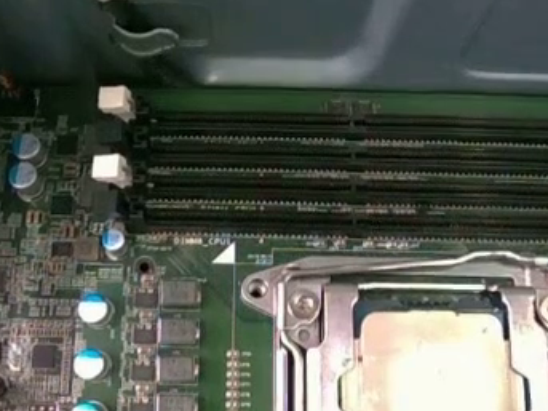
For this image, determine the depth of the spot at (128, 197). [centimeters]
Looking through the camera, the spot at (128, 197) is about 17.6 centimeters away.

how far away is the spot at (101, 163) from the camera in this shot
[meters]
The z-distance from the camera to the spot at (101, 163) is 0.170 meters.

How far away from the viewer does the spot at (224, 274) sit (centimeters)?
The distance from the camera to the spot at (224, 274) is 18.1 centimeters.

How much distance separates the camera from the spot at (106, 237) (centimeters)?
The spot at (106, 237) has a depth from the camera of 17.4 centimeters.

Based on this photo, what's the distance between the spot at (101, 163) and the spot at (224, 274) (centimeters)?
Measured in 3D, the distance from the spot at (101, 163) to the spot at (224, 274) is 4.6 centimeters.

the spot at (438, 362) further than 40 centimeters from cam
no

